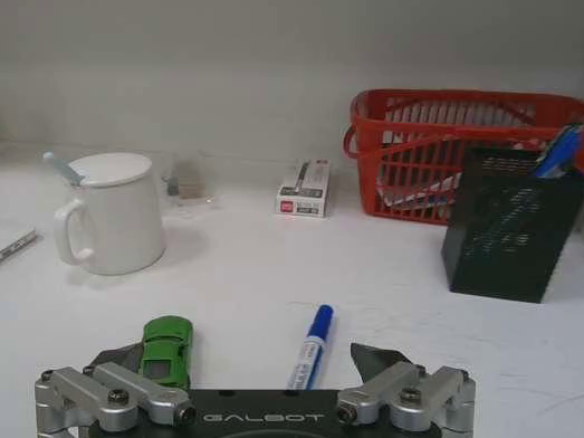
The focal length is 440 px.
Is the small box at column 303, row 192 nearer the camera than the red basket at column 414, row 135, or is it the reverse?
the red basket
Would you mind estimating how wide the white mug at column 114, row 202 is?
approximately 10 cm
How distant is the blue pen at column 305, row 371 from the red basket at column 414, row 135?
approximately 28 cm
Depth of the blue pen at column 305, row 371 from the viewer?
approximately 29 cm
